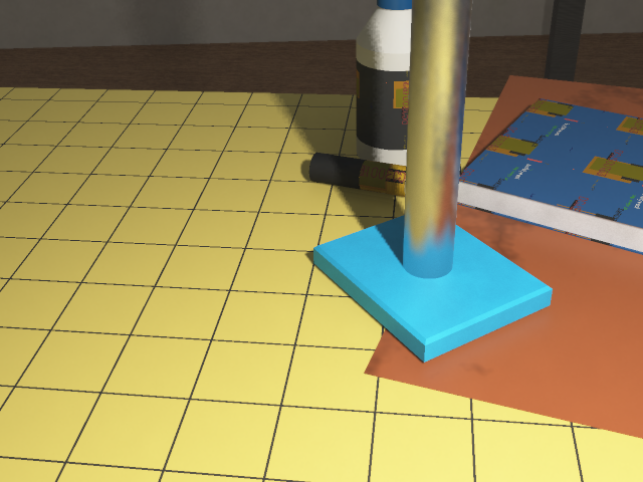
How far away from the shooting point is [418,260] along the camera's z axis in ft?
1.46

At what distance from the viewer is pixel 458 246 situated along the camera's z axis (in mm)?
477

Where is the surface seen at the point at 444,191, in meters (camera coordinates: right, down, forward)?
(0.064, -0.026, 0.421)

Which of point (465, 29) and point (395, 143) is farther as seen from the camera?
point (395, 143)

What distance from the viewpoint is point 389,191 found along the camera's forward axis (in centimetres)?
55.5

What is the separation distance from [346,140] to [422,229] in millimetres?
221

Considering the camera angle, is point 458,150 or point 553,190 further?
point 553,190

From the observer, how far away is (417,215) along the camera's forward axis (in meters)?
0.43

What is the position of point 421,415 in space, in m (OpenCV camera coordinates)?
(0.047, 0.082, 0.383)

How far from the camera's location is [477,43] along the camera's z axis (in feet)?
9.34

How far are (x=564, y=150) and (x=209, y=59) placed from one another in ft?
7.70

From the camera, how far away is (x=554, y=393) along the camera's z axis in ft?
1.29

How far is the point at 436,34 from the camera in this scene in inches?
14.82

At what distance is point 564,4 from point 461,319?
2.08 metres

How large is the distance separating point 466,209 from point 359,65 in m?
0.13

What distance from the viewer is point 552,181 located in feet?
1.75

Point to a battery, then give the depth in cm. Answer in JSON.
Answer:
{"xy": [358, 174], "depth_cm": 55.7}
